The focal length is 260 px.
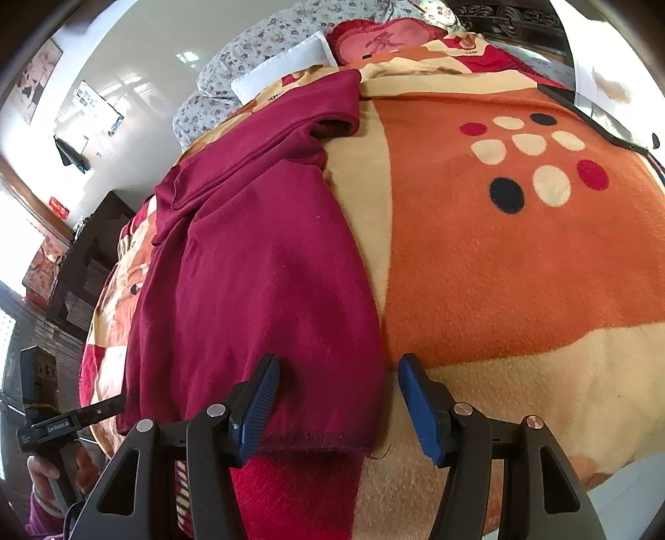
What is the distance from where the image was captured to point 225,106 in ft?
2.591

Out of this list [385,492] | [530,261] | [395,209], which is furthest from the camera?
[395,209]

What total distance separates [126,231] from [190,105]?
729 millimetres

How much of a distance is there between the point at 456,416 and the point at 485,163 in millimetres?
190

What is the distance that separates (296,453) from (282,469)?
13 millimetres

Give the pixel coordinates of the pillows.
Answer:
[287, 62]

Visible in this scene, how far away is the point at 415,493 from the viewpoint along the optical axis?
3.46 inches

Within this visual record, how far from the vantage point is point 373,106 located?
0.262 m

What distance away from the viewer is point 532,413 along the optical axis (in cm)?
8.5

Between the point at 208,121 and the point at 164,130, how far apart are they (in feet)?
1.985

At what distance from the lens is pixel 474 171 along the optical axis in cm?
16.3

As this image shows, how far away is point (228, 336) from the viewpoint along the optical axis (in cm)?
17.3

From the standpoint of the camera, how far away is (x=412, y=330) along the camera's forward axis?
13.0cm

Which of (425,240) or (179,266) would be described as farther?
(179,266)

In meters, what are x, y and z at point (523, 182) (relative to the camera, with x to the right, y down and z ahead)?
(0.140, -0.083, 0.138)

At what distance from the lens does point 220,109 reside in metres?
0.798

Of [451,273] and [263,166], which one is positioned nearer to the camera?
[451,273]

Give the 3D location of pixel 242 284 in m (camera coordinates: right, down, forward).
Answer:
(-0.069, -0.008, 0.189)
